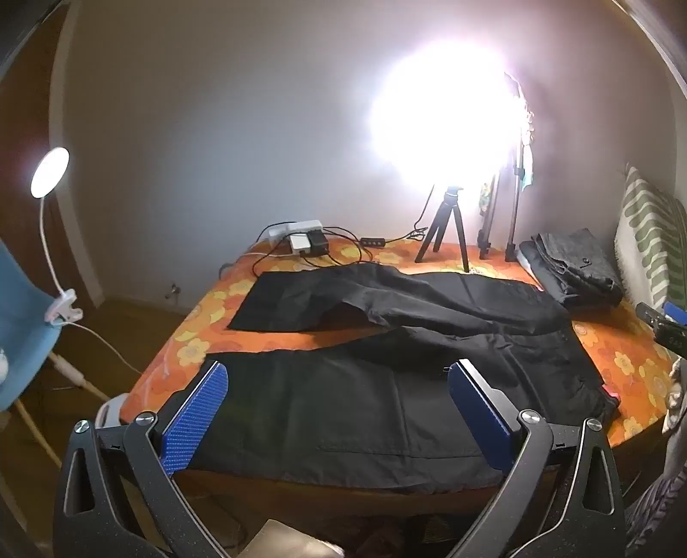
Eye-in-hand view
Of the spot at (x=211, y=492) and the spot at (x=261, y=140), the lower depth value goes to the spot at (x=211, y=492).
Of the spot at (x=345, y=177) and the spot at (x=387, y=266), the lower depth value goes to the spot at (x=387, y=266).
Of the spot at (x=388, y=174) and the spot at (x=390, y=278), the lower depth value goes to the spot at (x=390, y=278).
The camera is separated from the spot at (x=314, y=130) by 23.9 inches.
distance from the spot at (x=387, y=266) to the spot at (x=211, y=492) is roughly 20.8 inches
